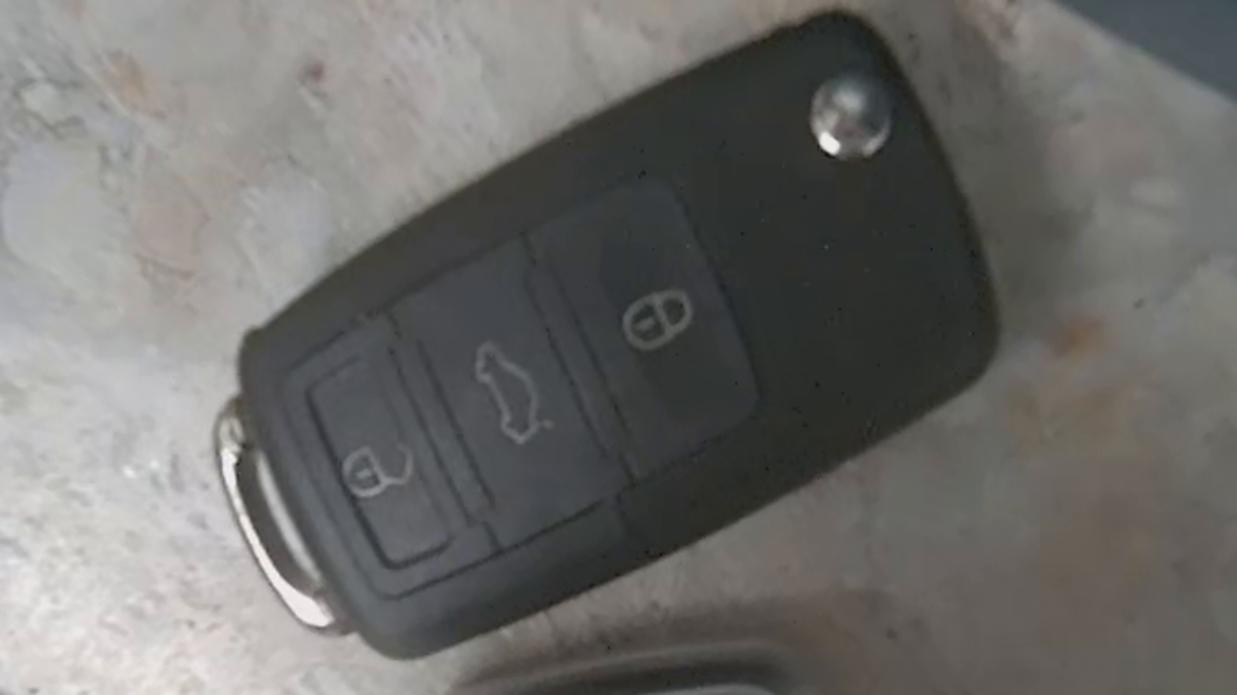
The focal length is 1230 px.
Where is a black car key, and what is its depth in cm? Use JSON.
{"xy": [694, 300], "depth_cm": 10.3}
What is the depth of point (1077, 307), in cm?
11.7
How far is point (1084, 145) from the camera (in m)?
0.114
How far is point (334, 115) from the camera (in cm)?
11.9
